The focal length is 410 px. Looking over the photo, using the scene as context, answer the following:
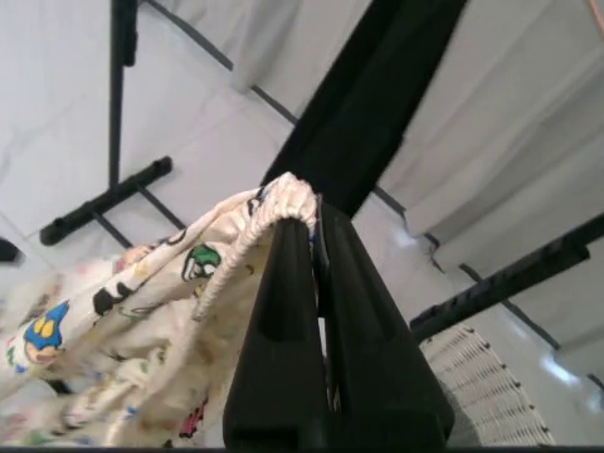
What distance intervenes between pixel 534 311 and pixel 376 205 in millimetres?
612

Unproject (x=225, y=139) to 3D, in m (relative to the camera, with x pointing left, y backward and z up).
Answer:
(0.250, -1.326, 0.286)

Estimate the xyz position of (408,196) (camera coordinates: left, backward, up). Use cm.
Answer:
(-35.3, -139.5, 9.9)

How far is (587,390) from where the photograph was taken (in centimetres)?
137.2

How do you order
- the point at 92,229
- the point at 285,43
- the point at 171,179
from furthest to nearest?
the point at 285,43
the point at 171,179
the point at 92,229

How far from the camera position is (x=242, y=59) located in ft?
4.577

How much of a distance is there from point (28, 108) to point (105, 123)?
0.671 feet

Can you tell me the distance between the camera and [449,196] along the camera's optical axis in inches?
49.66

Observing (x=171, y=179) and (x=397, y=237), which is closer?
(x=171, y=179)

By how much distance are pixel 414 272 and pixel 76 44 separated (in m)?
1.326

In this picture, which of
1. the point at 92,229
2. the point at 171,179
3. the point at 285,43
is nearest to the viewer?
the point at 92,229

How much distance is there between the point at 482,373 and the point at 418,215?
0.680 m

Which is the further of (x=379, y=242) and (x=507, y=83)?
(x=379, y=242)

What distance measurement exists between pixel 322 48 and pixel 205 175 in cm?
54.4

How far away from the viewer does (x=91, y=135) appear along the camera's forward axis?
1137 millimetres

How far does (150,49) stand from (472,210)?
119.7 cm

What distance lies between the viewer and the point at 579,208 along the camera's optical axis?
1099mm

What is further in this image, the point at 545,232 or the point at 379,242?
the point at 379,242

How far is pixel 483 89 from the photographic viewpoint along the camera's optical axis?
3.608ft

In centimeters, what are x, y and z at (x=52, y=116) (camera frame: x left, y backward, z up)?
(71.2, -111.8, 31.4)

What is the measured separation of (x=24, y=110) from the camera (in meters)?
1.095

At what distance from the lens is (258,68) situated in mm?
1407

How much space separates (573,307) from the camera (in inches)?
50.96
